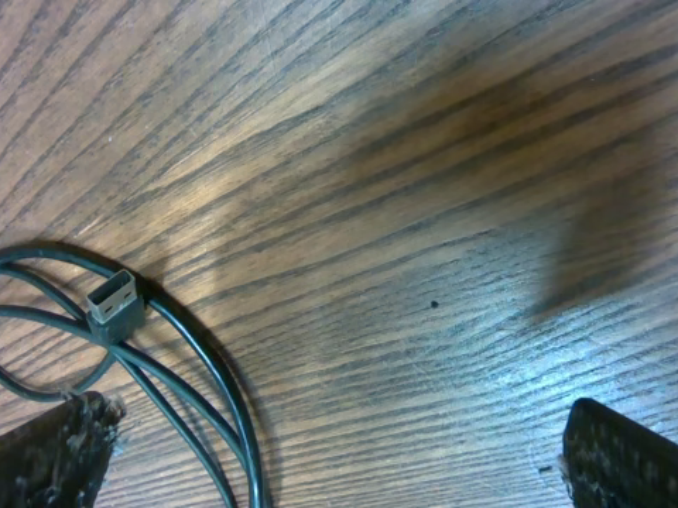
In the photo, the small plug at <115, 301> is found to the left of the gripper.
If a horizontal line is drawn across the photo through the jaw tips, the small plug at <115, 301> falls above it.
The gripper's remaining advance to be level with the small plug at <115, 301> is 38 mm.
